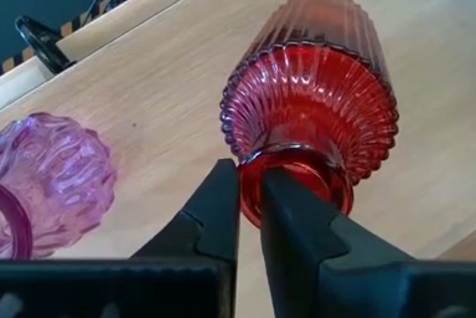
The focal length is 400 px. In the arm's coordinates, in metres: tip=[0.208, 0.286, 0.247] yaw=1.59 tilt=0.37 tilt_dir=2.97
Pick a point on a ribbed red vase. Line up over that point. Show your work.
Ribbed red vase: at (308, 104)
Spot straight below the gripper: (220, 147)
Gap right in the picture: about 0.016 m
Gap up in the picture: about 0.020 m
Picture right, in the arm's axes = (cos(yaw), sin(yaw)) = (cos(1.59), sin(1.59)) = (-0.019, 1.000)
Picture up, in the arm's axes = (-sin(yaw), cos(yaw)) = (-1.000, -0.019)
Move = gap right * picture right + gap up * picture up = 0.016 * (-0.019, 1.000) + 0.020 * (-1.000, -0.019) = (-0.020, 0.016) m
New position = tip + move = (0.208, 0.286) + (-0.020, 0.016) = (0.188, 0.302) m
Length of the move = sqrt((-0.020)^2 + 0.016^2) = 0.026 m
Lined up already (within 0.02 m)? 0.026 >= 0.02, so no
